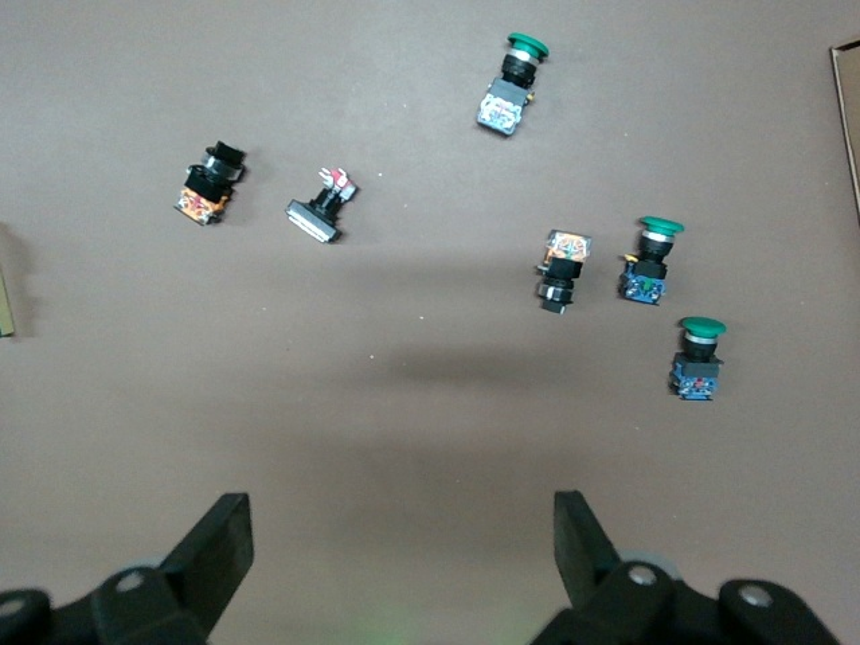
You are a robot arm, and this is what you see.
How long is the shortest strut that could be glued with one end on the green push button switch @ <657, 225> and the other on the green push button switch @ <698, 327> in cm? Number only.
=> 8.9
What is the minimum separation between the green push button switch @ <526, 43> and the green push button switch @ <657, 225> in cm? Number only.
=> 16.8
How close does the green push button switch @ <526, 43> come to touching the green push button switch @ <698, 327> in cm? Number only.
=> 27.9
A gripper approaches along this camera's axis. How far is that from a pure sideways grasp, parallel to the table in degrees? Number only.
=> 75
